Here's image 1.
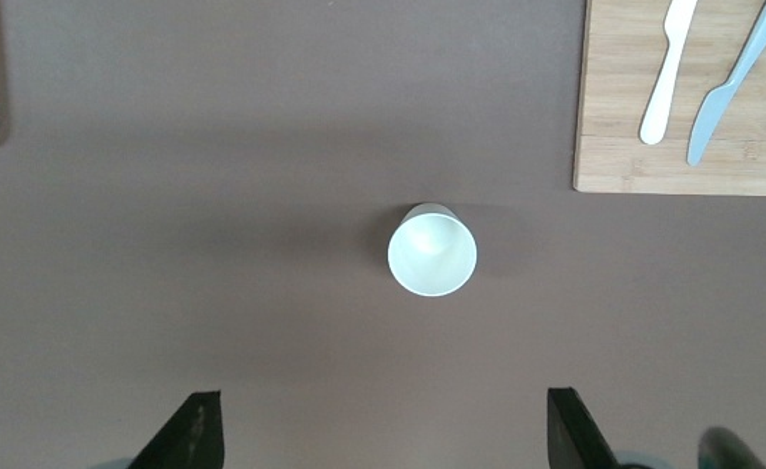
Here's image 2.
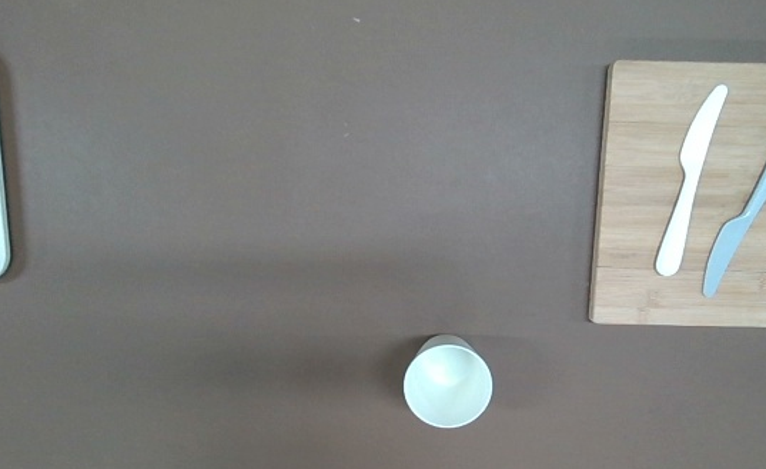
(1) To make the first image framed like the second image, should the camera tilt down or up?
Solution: up
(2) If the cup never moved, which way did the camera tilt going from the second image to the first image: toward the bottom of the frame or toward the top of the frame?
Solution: toward the bottom of the frame
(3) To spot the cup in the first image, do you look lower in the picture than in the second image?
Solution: no
